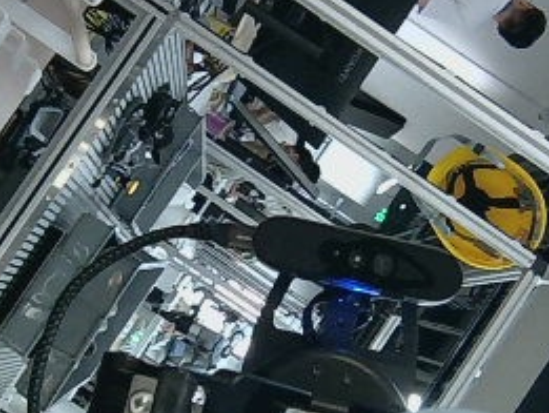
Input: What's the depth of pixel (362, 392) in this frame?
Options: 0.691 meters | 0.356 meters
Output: 0.356 meters
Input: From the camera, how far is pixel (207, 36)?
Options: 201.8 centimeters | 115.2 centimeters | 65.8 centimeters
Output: 201.8 centimeters
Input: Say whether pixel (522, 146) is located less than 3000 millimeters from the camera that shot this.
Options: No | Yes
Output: Yes
